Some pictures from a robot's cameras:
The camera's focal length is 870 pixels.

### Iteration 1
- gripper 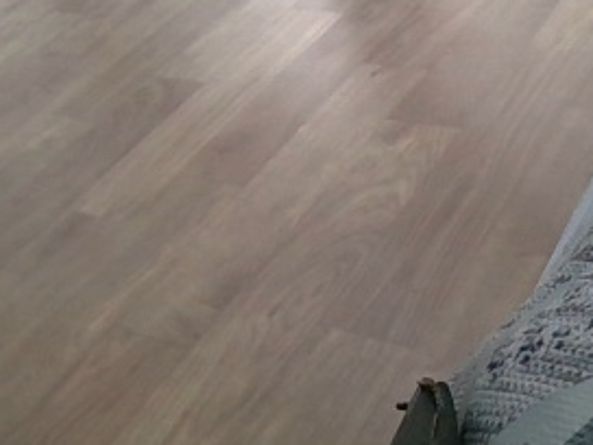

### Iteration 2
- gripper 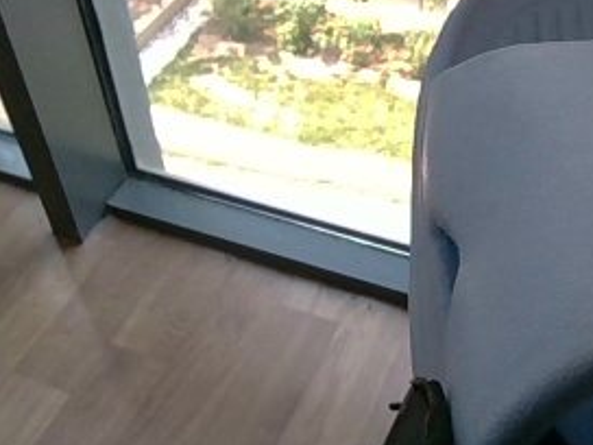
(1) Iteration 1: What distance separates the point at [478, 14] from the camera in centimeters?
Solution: 127.1
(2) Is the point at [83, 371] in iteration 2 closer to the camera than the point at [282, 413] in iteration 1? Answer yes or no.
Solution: no
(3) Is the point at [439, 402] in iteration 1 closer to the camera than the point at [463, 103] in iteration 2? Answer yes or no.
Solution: yes
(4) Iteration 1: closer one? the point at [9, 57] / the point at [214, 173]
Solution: point at [214, 173]
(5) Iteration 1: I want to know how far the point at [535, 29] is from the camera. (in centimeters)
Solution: 118.7
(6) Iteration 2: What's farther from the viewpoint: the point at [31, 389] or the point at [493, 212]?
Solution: point at [31, 389]
